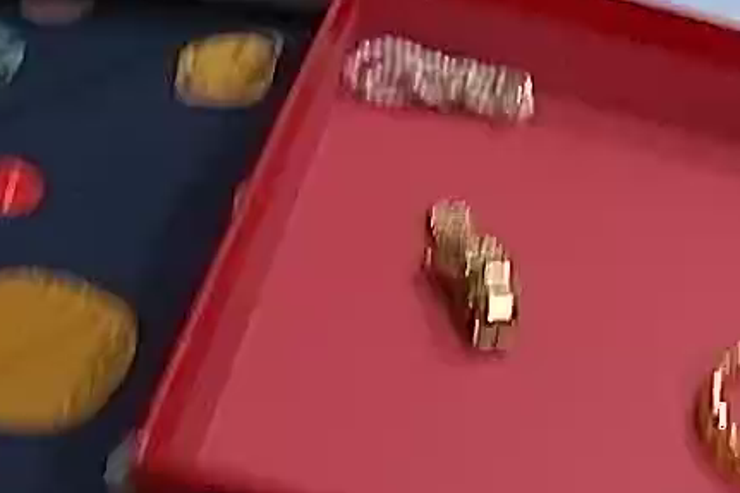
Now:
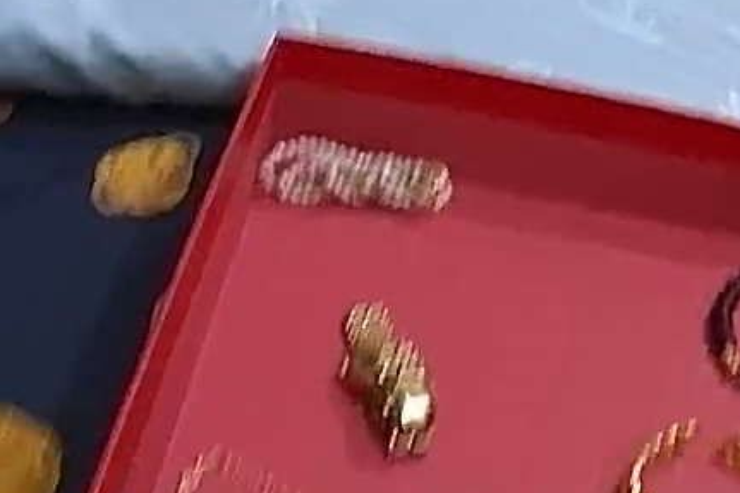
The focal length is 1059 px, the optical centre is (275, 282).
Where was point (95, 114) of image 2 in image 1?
[177, 10]
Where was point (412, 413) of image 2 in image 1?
[498, 311]
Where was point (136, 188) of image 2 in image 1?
[219, 80]
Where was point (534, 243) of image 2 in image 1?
[616, 157]
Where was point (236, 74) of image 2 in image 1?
out of view
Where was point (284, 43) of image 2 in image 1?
out of view
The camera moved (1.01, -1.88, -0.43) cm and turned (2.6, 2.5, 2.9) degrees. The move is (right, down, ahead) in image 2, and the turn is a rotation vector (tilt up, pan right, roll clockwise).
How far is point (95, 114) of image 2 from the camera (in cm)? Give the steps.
Same point in image 1: (177, 10)
Lens distortion: too large to triangulate
Depth ≈ 39.8 cm
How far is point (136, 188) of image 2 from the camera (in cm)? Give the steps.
Same point in image 1: (219, 80)
Lens distortion: small
Without the rotation = (219, 80) rotated by (-2.6, -2.5, -2.9) degrees = (164, 133)
Shift in y = 133 - 188 = -55 px
Pixels from centre = 133 - 282 = -149 px
Depth = (focal length · move down - pixels from centre · move ahead) / shift = (1059 · (-1.88) - (-149) · (-0.43)) / (-55) = (-1990.92 - 64.07) / (-55) = -2054.99 / (-55) = 37.4 cm
